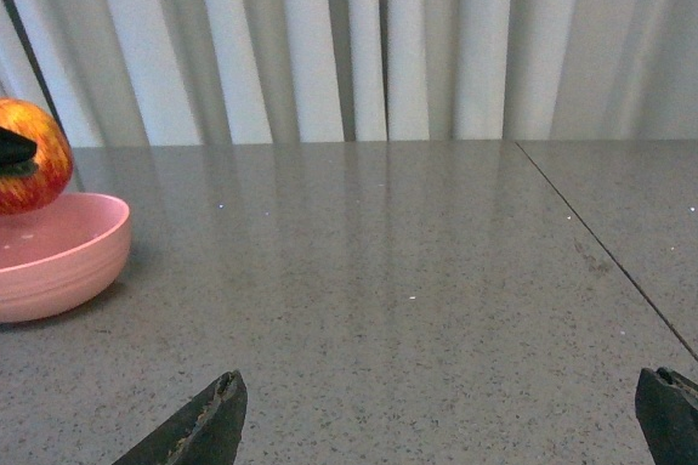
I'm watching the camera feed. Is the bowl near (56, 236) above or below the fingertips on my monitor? above
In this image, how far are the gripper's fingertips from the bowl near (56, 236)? 15.9 in
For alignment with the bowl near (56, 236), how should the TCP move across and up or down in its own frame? 10.9 in left, then 3.9 in down
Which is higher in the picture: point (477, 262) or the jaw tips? point (477, 262)
